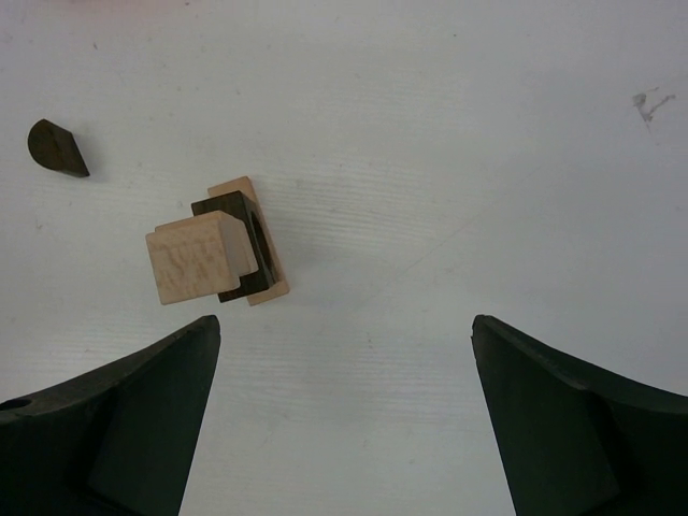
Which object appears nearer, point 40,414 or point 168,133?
point 40,414

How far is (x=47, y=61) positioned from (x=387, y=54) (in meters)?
0.24

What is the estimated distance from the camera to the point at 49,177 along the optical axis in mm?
300

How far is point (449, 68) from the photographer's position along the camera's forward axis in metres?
0.32

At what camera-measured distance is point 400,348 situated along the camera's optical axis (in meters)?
0.32

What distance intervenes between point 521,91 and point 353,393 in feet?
0.87

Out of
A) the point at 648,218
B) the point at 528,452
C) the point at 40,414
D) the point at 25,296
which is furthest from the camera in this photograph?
the point at 648,218

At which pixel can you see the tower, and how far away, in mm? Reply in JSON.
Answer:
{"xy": [216, 253], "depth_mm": 166}

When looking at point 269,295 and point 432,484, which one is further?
point 432,484

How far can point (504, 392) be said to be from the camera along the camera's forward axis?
0.394ft

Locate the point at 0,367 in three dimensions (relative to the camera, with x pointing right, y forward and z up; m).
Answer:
(-0.254, 0.301, -0.074)

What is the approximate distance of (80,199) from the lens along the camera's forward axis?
0.30 m

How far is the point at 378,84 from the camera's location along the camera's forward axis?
317 mm

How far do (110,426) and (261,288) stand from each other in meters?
0.16

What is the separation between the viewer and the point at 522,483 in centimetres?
10.8

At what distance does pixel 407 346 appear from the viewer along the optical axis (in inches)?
12.74

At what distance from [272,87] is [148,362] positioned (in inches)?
10.31

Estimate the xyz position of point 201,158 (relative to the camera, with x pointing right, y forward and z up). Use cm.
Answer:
(-11.1, 30.8, 7.8)
